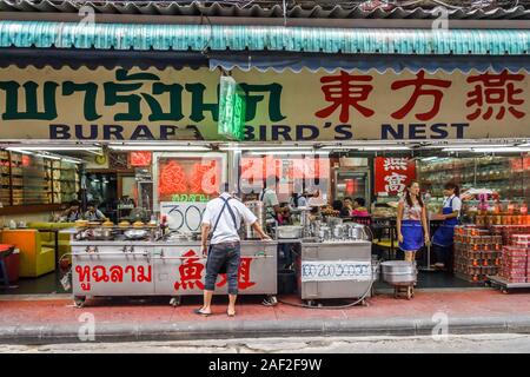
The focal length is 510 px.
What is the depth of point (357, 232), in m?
8.059
